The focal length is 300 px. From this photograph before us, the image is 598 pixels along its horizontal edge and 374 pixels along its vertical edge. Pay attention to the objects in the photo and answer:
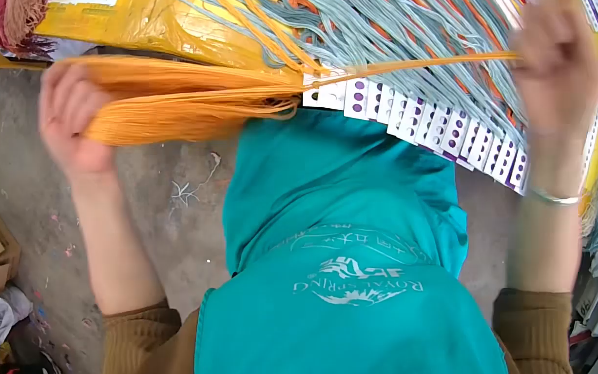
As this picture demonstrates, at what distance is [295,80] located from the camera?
325 mm

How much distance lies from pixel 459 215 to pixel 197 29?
1.595 feet

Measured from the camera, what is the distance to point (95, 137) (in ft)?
0.784

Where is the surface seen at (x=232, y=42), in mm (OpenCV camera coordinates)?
(-79, -173, 324)

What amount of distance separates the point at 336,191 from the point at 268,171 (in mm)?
117

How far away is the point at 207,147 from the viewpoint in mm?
1023

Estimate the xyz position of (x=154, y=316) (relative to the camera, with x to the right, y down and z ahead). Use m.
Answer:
(-0.174, 0.159, 0.309)

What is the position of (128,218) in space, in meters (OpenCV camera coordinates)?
(-0.190, 0.036, 0.296)

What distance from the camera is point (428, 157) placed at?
47.8cm

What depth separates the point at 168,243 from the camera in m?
1.113

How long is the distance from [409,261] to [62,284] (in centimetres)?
179.6

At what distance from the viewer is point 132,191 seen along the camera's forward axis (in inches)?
42.72

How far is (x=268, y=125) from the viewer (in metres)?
0.483

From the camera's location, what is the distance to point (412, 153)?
0.485 metres

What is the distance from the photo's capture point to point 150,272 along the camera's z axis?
33.0 centimetres

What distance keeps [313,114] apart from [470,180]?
810 mm

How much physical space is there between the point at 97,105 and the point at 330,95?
0.806ft
